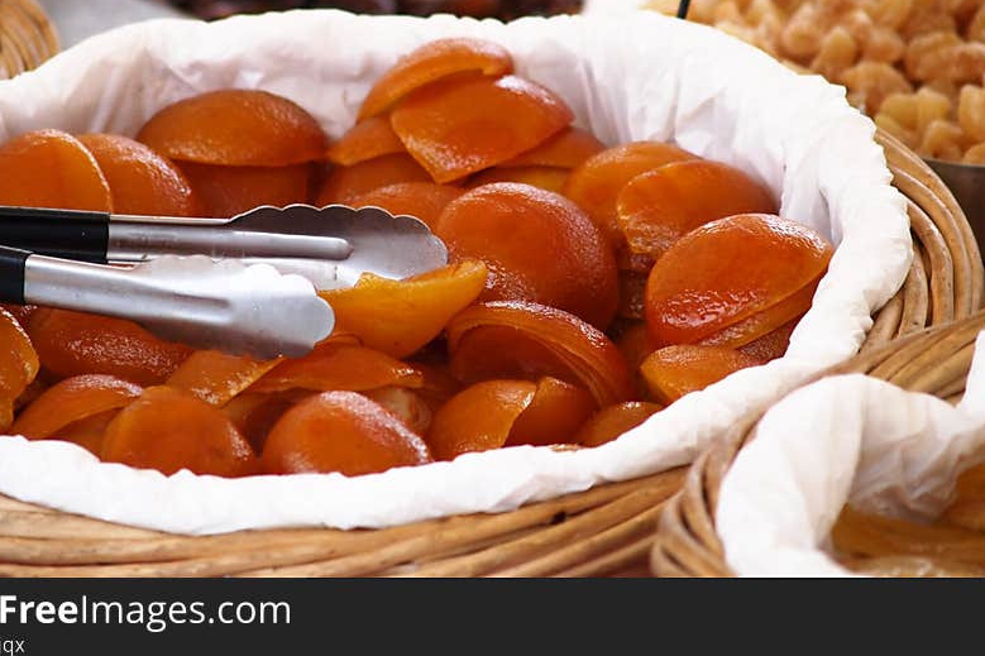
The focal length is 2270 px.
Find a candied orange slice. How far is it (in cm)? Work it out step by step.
Location: (235, 130)
Edges: (142, 128), (324, 133)
Apparent span = √((324 − 142)² + (133 − 128)²) = 182 px
True span ≈ 7.6 cm
Distance from the camera = focal length × true span ÷ apparent span = 2270 × 7.6 ÷ 182 = 94.8 cm
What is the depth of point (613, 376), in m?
0.839
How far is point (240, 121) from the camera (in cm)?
93.9
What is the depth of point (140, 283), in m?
0.808
